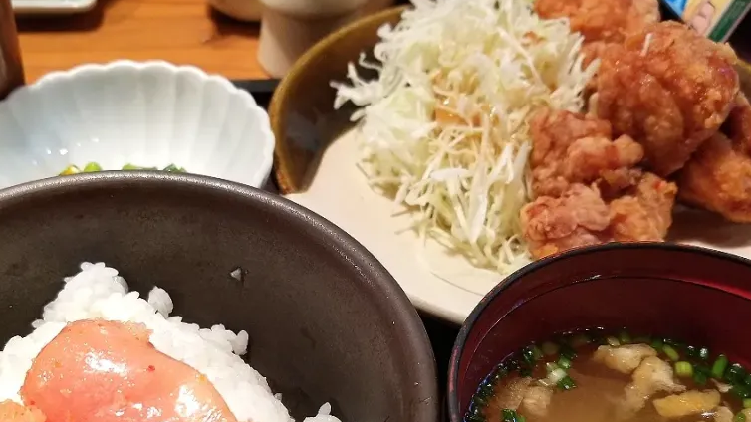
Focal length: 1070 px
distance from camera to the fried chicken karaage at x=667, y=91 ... 0.328 meters
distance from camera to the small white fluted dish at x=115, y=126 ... 0.367 meters
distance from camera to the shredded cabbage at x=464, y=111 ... 0.363 meters
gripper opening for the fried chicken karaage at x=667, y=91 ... 0.042 meters
